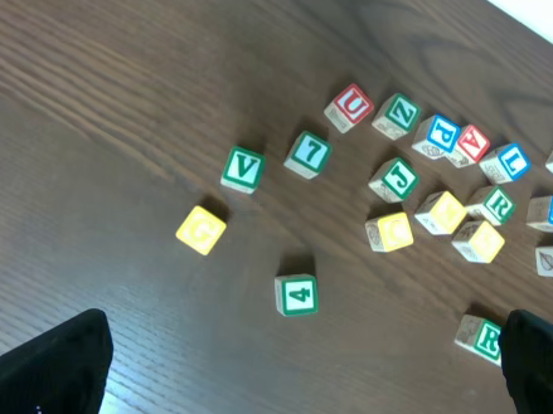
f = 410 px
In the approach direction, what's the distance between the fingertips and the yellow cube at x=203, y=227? Roughly 21.4 cm
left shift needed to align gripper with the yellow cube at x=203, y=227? Yep
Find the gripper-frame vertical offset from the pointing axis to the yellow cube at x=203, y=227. 10.2 cm down
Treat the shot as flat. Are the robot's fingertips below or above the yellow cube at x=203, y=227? Below
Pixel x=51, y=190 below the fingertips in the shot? Nope
